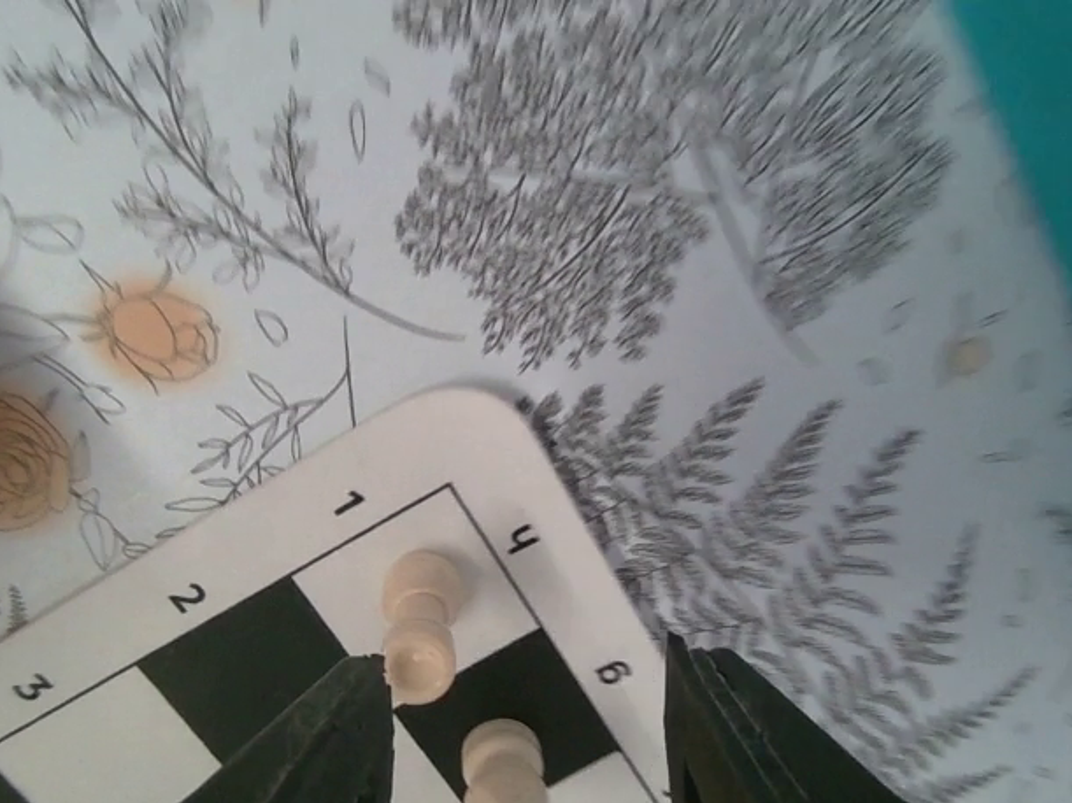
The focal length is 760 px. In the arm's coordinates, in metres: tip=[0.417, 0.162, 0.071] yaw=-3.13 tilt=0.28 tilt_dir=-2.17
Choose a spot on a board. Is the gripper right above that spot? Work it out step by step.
Board: pixel (64, 737)
Where the gripper would land: (500, 532)
Offset right in the image ≈ -0.091 m
Offset up in the image ≈ -0.040 m
Image right, in the arm's axes = (cos(yaw), sin(yaw)) = (cos(-3.13), sin(-3.13)) = (-1.000, -0.012)
Image up, in the arm's axes = (-sin(yaw), cos(yaw)) = (0.012, -1.000)
Move = offset right × image right + offset up × image up = -0.091 × (-1.000, -0.012) + (-0.040) × (0.012, -1.000) = (0.091, 0.041) m
New position = tip + move = (0.417, 0.162) + (0.091, 0.041) = (0.508, 0.203) m
Length of the move = √(0.091² + 0.041²) = 0.100 m
Lined up (within 0.02 m)? 0.100 ≥ 0.02, so no
